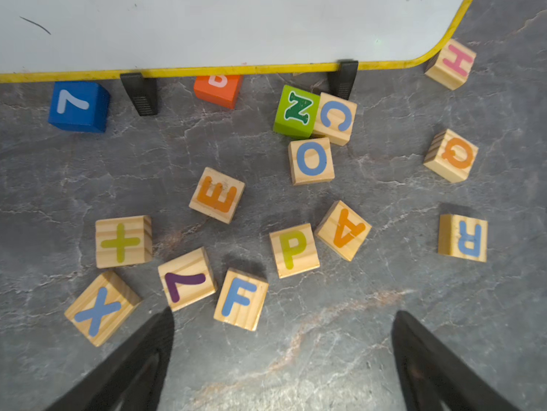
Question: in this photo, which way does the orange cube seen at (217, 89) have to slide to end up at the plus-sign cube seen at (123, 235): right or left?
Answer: left

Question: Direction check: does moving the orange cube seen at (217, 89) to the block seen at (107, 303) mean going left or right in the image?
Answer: left

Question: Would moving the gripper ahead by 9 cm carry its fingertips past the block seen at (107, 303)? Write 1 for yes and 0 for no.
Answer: 1

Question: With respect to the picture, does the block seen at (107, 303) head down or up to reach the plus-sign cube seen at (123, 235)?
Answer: up

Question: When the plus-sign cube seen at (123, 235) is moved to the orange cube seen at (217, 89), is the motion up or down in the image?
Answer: up

